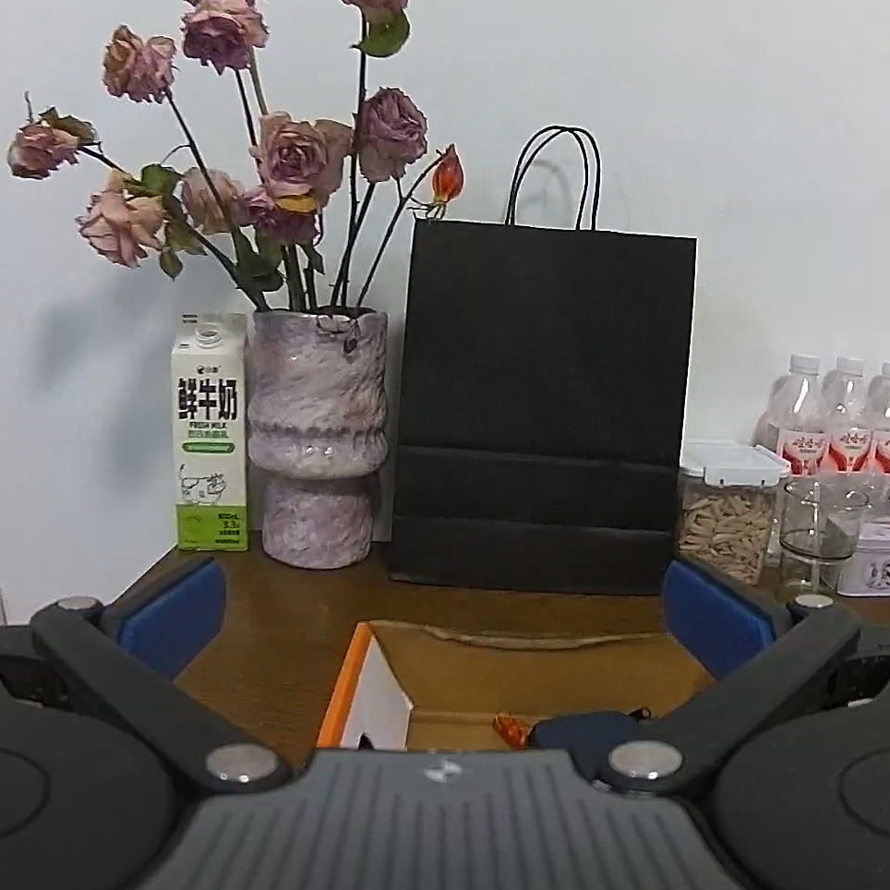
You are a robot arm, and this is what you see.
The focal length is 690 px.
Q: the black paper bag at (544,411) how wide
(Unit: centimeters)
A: approx. 25.3 centimeters
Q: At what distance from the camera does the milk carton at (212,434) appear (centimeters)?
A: approx. 63.8 centimeters
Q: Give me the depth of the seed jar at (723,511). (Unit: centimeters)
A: approx. 60.4 centimeters
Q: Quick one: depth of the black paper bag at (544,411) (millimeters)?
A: approx. 602 millimeters
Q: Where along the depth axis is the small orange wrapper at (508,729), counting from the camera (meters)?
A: approx. 0.384 meters
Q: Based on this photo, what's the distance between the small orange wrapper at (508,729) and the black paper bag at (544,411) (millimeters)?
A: approx. 292 millimeters
